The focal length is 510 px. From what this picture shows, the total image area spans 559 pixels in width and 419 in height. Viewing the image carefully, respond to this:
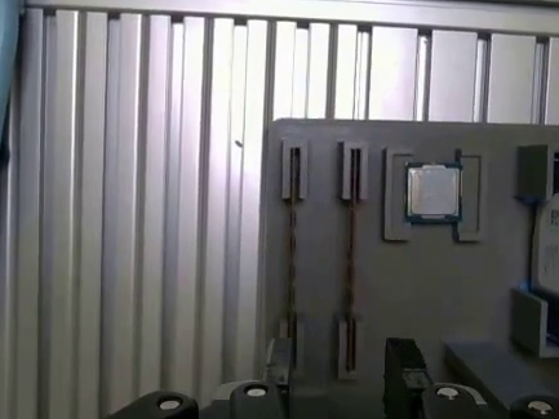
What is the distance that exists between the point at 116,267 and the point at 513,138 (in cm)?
26.8

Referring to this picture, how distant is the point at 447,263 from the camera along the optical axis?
327 mm

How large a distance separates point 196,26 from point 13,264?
192 millimetres

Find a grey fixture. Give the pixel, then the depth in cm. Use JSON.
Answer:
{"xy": [504, 374], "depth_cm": 27.7}

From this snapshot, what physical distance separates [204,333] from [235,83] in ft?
0.533

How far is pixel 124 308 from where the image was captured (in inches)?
13.12

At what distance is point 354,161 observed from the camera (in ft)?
1.002

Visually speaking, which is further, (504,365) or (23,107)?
(23,107)

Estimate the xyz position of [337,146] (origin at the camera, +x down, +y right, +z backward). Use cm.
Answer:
(-4.0, 3.7, -31.8)

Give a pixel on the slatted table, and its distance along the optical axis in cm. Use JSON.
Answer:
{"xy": [143, 208], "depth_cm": 32.9}

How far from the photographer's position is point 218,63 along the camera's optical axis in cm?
32.4

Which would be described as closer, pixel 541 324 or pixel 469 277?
pixel 541 324

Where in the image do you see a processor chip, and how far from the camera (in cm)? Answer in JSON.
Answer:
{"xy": [433, 192], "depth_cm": 31.2}

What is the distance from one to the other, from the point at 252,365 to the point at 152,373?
2.55 inches

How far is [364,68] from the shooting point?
0.325 meters

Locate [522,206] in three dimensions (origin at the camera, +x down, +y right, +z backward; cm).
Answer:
(-0.2, 15.7, -32.4)

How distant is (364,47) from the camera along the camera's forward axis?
325mm

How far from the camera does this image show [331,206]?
0.322 meters

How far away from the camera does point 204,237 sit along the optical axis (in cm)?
33.1
